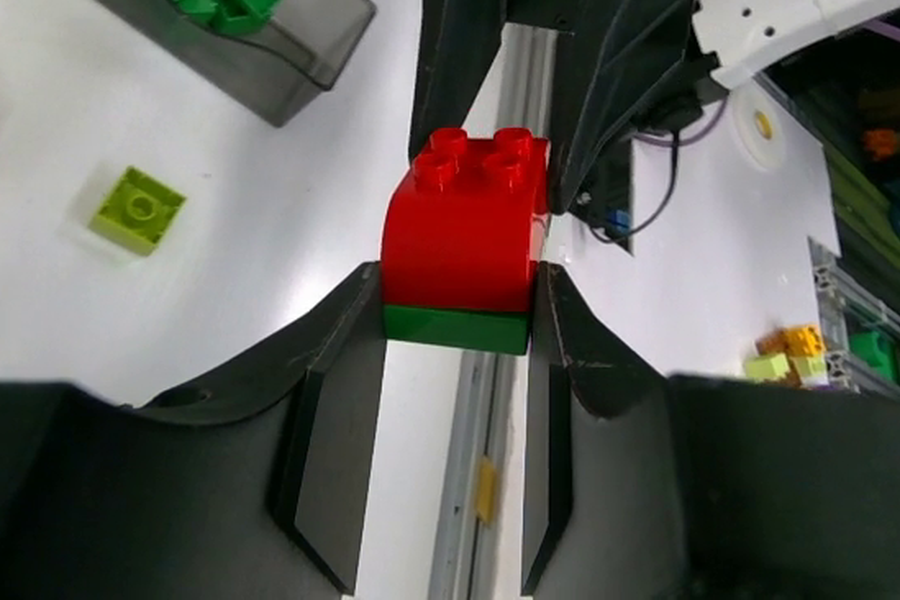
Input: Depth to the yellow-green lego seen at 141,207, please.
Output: 31.9 centimeters
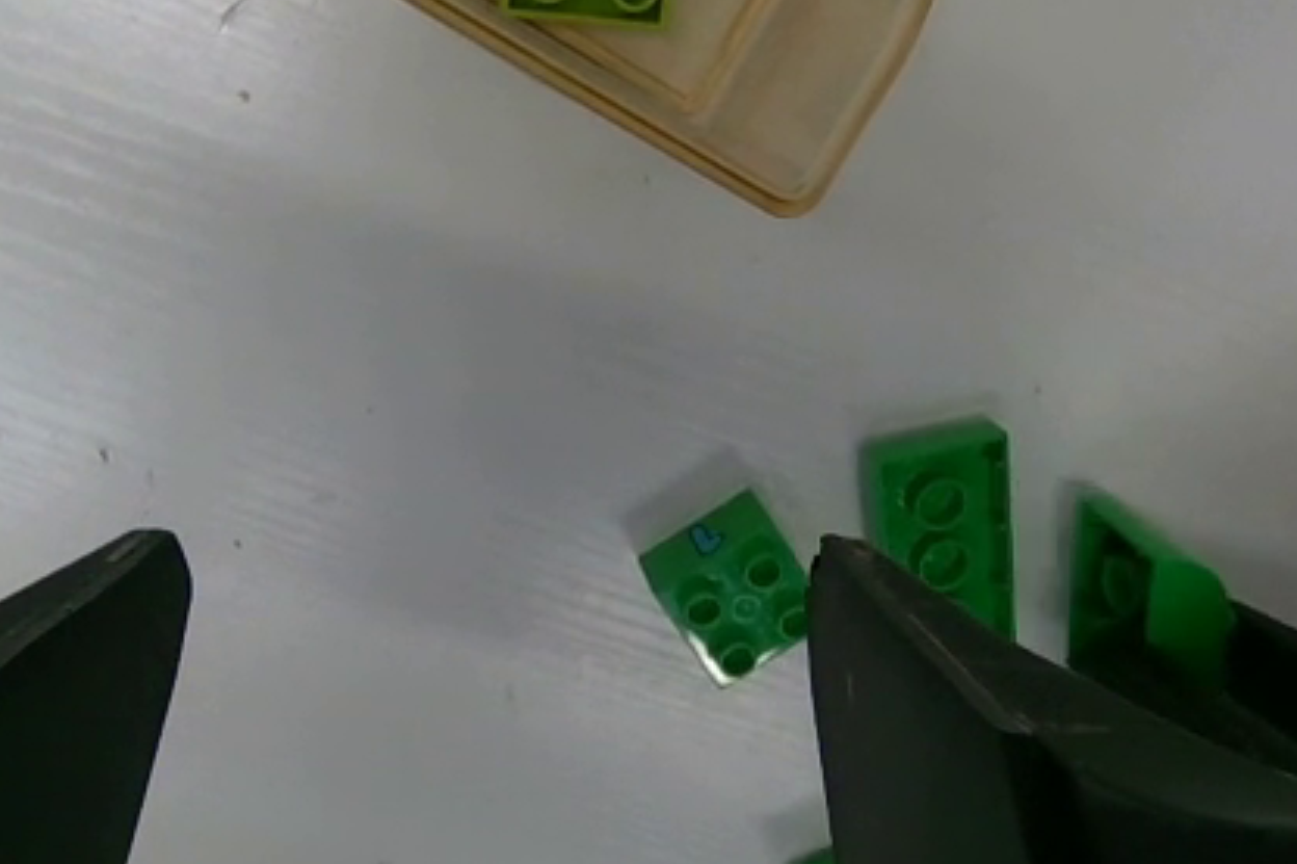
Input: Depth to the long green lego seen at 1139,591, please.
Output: 27.4 centimeters
